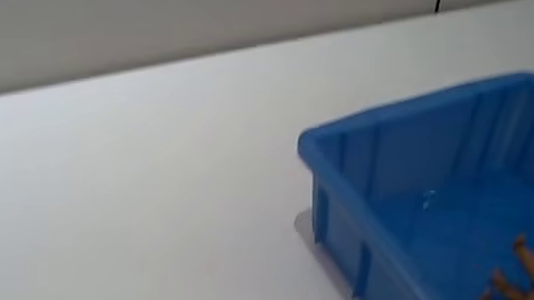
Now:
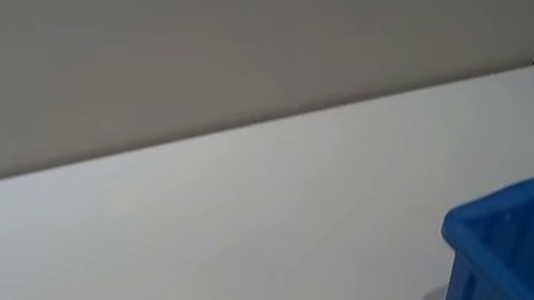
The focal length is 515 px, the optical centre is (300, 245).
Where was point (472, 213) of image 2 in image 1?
[321, 133]
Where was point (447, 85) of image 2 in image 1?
[350, 31]
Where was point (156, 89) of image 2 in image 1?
[62, 25]
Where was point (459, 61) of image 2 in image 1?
[362, 8]
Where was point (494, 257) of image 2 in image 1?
[333, 168]
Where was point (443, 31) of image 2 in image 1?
out of view
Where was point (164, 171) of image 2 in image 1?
[71, 105]
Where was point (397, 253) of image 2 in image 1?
[281, 178]
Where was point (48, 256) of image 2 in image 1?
out of view
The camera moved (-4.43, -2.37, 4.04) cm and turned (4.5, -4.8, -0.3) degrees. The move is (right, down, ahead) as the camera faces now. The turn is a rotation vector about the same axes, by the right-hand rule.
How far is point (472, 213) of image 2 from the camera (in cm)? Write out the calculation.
Same point in image 1: (321, 133)
Lens distortion: small
With the camera's turn undone = (321, 133) rotated by (-4.5, 4.8, 0.3) degrees = (364, 174)
Parallax in x = 364 − 472 = -108 px
Pixels from centre = 364 − 300 = 64 px
Depth = (focal length × move right − pixels from centre × move ahead) ÷ parallax = (515 × (-4.43) − 64 × 4.04) ÷ (-108) = (-2281.45 − 258.56) ÷ (-108) = -2540.01 ÷ (-108) = 23.5 cm
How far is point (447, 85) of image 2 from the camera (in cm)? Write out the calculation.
Same point in image 1: (350, 31)
Lens distortion: small
With the camera's turn undone = (350, 31) rotated by (-4.5, 4.8, 0.3) degrees = (393, 75)
Parallax in x = 393 − 447 = -54 px
Pixels from centre = 393 − 300 = 93 px
Depth = (focal length × move right − pixels from centre × move ahead) ÷ parallax = (515 × (-4.43) − 93 × 4.04) ÷ (-54) = (-2281.45 − 375.72) ÷ (-54) = -2657.17 ÷ (-54) = 49.2 cm
